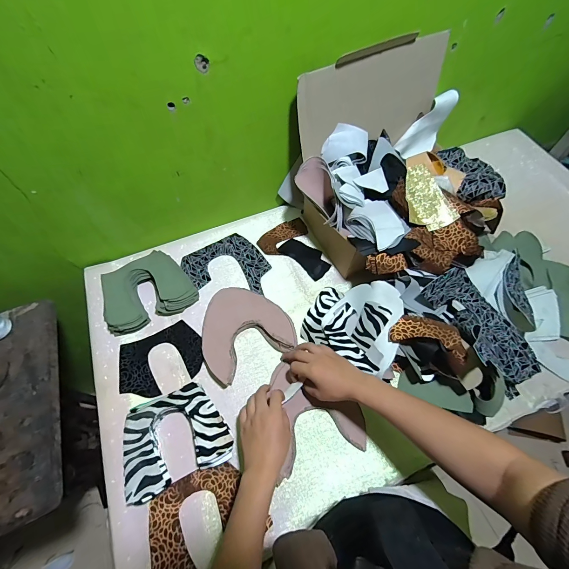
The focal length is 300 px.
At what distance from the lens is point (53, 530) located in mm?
1001

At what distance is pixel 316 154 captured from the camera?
0.575m

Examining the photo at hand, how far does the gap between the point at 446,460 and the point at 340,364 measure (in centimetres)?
18.0

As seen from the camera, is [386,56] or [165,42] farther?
[386,56]

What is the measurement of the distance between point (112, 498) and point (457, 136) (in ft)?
3.659

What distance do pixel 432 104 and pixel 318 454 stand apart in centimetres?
70.9

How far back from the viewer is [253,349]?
1.873 feet

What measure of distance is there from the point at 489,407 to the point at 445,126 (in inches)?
28.79

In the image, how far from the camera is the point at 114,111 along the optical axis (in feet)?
1.417

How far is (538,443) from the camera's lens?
1.076 m

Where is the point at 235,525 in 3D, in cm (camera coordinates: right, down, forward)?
(-5.7, 27.9, 34.7)

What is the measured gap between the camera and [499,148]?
0.804m

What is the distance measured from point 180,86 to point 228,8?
118 millimetres

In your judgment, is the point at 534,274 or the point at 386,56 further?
the point at 534,274

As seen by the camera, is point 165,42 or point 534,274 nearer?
point 165,42

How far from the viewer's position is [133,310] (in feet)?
1.897

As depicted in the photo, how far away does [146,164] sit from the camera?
1.686 feet

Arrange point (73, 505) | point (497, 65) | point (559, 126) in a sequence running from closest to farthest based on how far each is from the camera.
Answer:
point (497, 65) < point (559, 126) < point (73, 505)

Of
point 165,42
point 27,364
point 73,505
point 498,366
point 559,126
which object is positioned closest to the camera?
point 165,42

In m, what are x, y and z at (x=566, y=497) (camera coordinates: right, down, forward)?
(0.233, 0.176, 0.247)

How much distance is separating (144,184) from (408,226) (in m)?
0.486

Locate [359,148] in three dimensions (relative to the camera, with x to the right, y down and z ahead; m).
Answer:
(0.152, -0.276, 0.593)

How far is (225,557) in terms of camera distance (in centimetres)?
32.4
